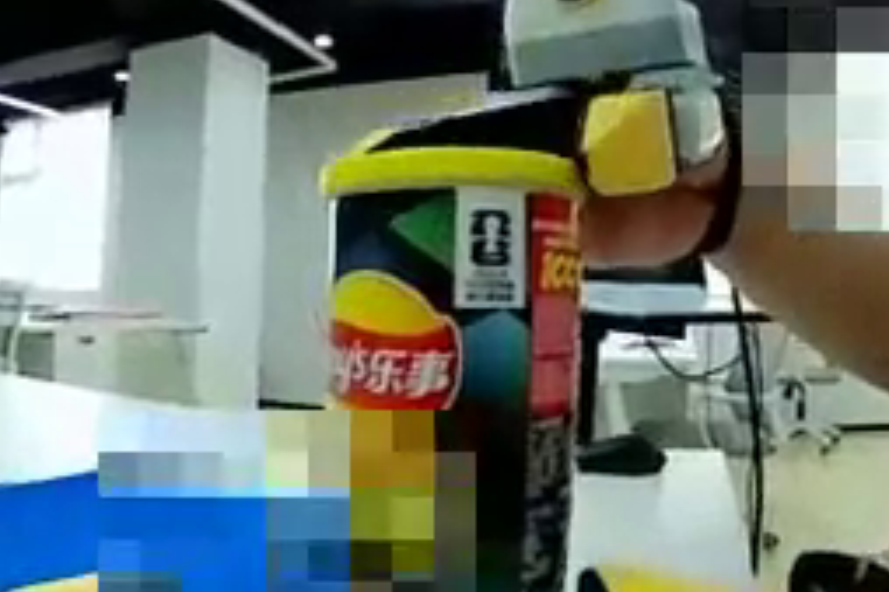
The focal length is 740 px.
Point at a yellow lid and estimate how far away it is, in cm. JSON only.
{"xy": [442, 162], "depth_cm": 16.4}
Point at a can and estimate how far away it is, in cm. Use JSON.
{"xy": [456, 232], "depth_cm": 16.1}
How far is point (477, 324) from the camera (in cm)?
15.8
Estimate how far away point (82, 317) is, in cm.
312.4
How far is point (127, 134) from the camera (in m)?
4.595
